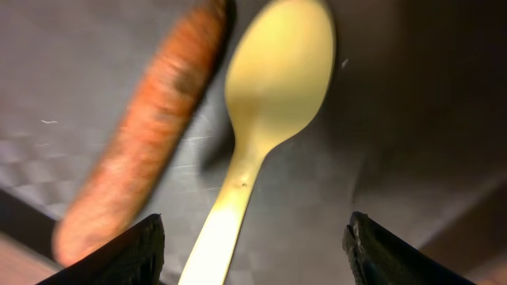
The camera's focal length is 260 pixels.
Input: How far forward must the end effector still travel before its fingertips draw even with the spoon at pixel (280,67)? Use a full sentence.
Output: Along the tool axis, the spoon at pixel (280,67) sits beyond the tool tip by 14mm.
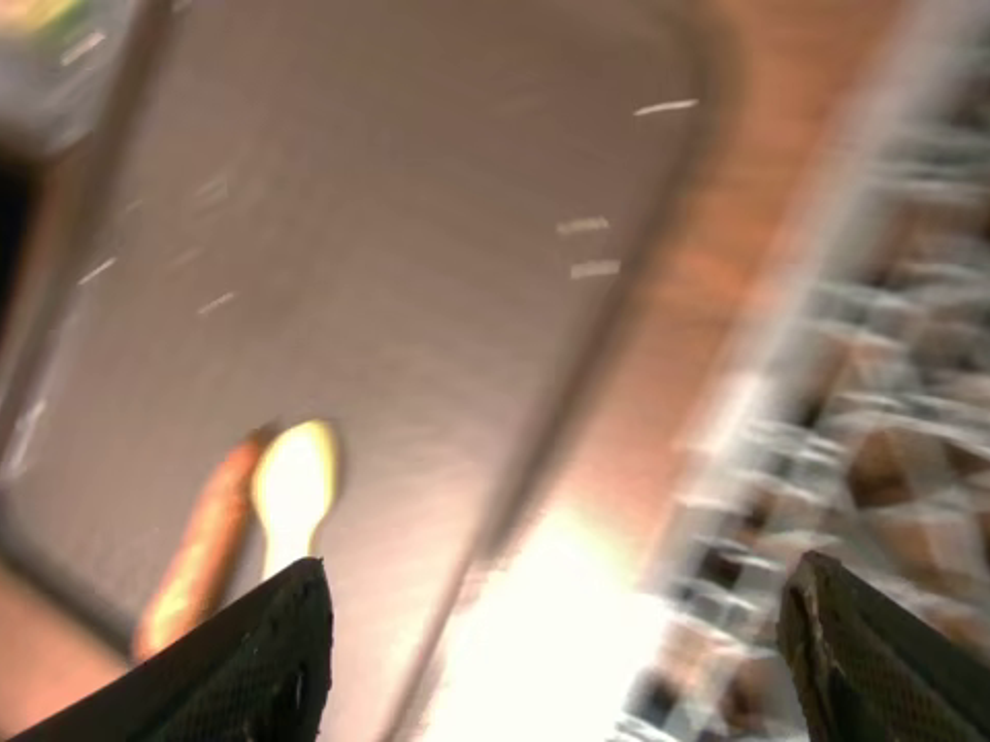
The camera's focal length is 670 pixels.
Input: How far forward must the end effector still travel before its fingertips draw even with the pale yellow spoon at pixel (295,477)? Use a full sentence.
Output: Along the tool axis, the pale yellow spoon at pixel (295,477) sits beyond the tool tip by 206mm.
